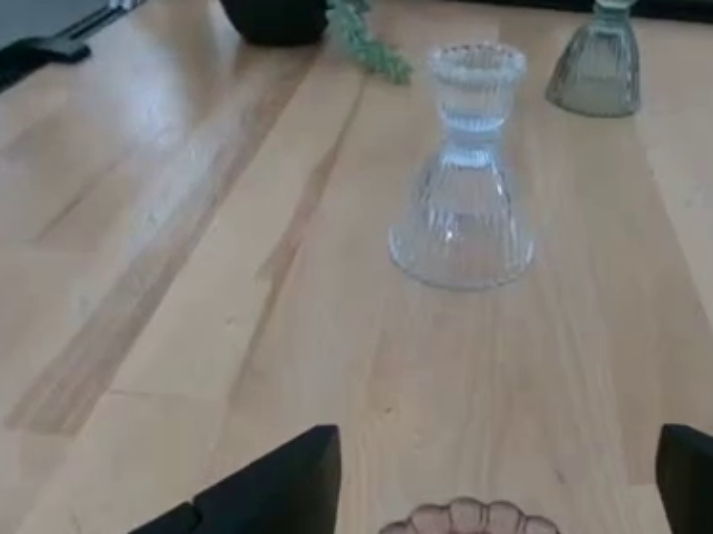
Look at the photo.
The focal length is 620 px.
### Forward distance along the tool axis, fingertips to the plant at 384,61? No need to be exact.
Counting only the direction the gripper points, the plant at 384,61 is ahead of the jaw tips by 0.41 meters.

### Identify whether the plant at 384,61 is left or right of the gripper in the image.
The plant at 384,61 is positioned to the gripper's left.

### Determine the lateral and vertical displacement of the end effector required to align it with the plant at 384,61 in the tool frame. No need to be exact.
In the gripper's own frame, pointing the fingers straight at the plant at 384,61 calls for a shift of 0.05 meters to the left and 0.09 meters up.

